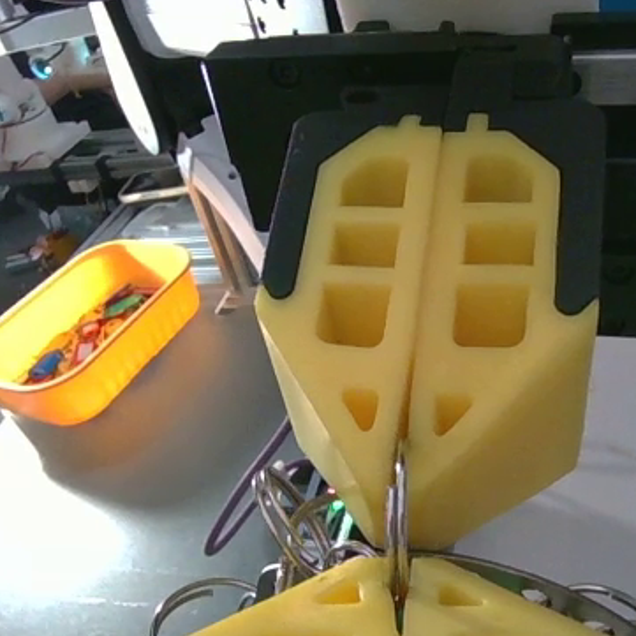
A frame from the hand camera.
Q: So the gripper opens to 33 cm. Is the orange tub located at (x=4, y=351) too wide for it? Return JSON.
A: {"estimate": false}
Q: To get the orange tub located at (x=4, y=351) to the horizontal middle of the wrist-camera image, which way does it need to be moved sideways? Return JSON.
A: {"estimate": "right"}
